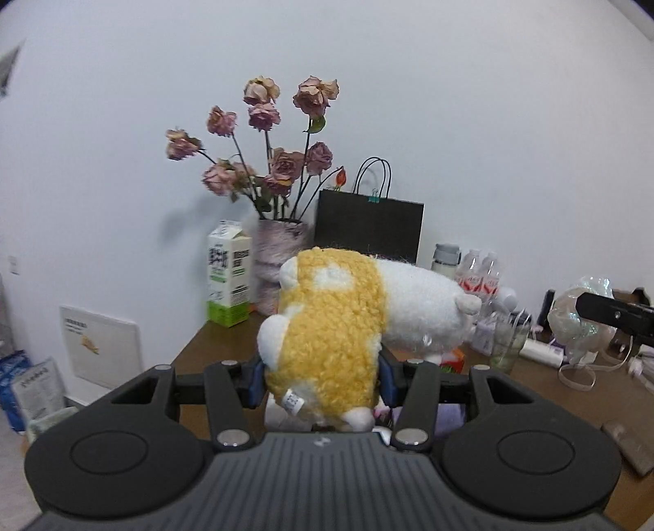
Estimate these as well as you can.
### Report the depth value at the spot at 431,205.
0.795 metres.

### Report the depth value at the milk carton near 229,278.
0.628 metres.

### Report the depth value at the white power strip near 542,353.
0.601 metres.

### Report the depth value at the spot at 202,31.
0.673 metres.

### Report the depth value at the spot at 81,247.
0.835 metres.

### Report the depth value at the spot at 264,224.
0.703 metres.

